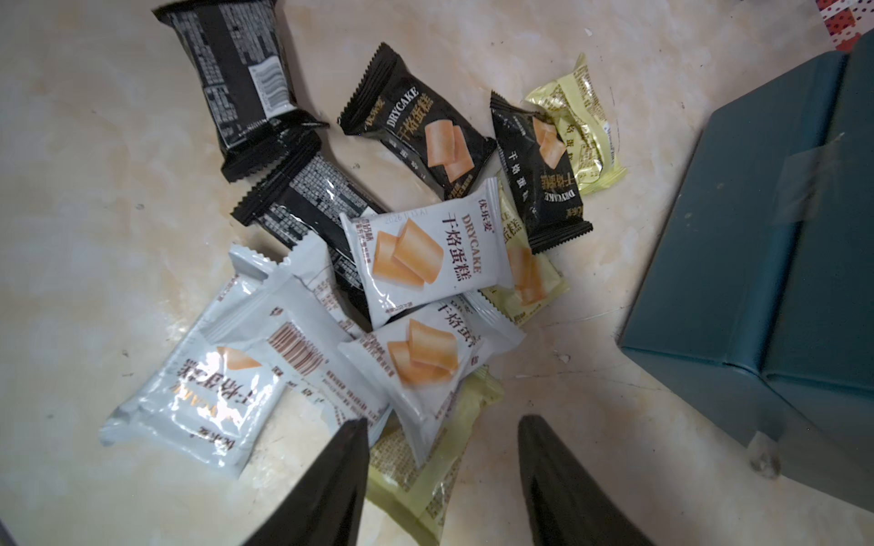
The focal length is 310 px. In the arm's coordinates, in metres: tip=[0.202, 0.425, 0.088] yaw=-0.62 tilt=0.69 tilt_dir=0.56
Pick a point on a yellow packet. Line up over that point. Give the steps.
Yellow packet: at (415, 477)
Spot straight below the gripper: (420, 418)
Offset right in the picture ≈ 0.003 m
Offset up in the picture ≈ -0.031 m
Picture right, in the arm's axes = (cos(yaw), sin(yaw)) = (cos(-0.62), sin(-0.62)) = (0.814, -0.581)
Picture up, in the arm's axes = (-sin(yaw), cos(yaw)) = (0.581, 0.814)
Move = offset right · picture right + offset up · picture up = 0.003 · (0.814, -0.581) + (-0.031) · (0.581, 0.814) = (-0.016, -0.027) m
Target = tip + move = (0.202, 0.425) + (-0.016, -0.027) = (0.186, 0.398) m
Distance to move = √((-0.016)² + (-0.027)²) = 0.031 m
Lined up before the move (within 0.02 m)? 0.031 ≥ 0.02, so no
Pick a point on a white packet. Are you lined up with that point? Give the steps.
White packet: at (415, 369)
Spot straight below the gripper: (420, 418)
Offset right in the picture ≈ -0.001 m
Offset up in the picture ≈ 0.017 m
Picture right, in the arm's axes = (cos(yaw), sin(yaw)) = (cos(-0.62), sin(-0.62)) = (0.814, -0.581)
Picture up, in the arm's axes = (-sin(yaw), cos(yaw)) = (0.581, 0.814)
Move = offset right · picture right + offset up · picture up = -0.001 · (0.814, -0.581) + 0.017 · (0.581, 0.814) = (0.009, 0.014) m
Target = tip + move = (0.202, 0.425) + (0.009, 0.014) = (0.211, 0.439) m
Distance to move = √(0.009² + 0.014²) = 0.017 m
Lined up (within 0.02 m)? 0.017 < 0.02, so yes
